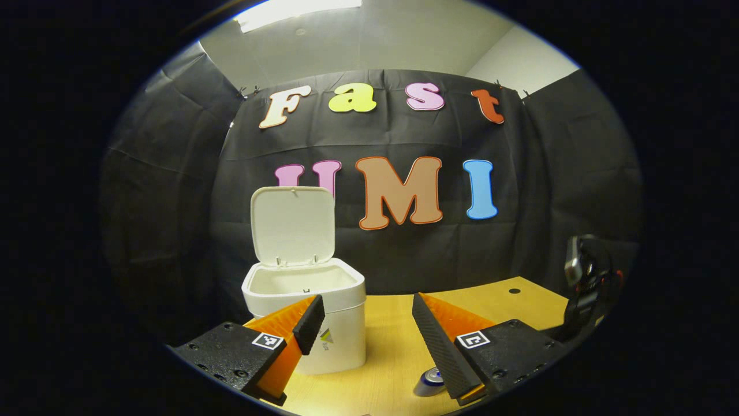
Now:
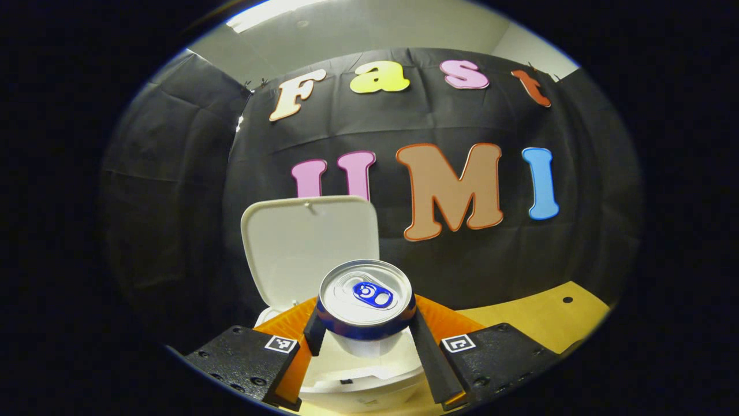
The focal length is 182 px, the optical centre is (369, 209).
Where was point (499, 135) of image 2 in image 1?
[442, 150]
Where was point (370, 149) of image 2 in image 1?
[337, 159]
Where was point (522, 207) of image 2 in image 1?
[461, 208]
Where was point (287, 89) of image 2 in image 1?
[277, 100]
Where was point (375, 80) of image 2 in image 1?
[349, 100]
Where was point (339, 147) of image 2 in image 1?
[315, 156]
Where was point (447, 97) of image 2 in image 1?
[405, 118]
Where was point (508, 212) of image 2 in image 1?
[448, 211]
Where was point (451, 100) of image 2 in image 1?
[407, 120]
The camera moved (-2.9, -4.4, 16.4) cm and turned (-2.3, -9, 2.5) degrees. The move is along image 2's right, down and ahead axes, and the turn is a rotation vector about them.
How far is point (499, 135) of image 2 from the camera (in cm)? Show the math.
Same point in image 1: (442, 150)
Lens distortion: too large to triangulate
Depth ≈ 41.9 cm
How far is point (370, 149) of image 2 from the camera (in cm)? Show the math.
Same point in image 1: (337, 159)
Lens distortion: too large to triangulate
Depth ≈ 52.5 cm
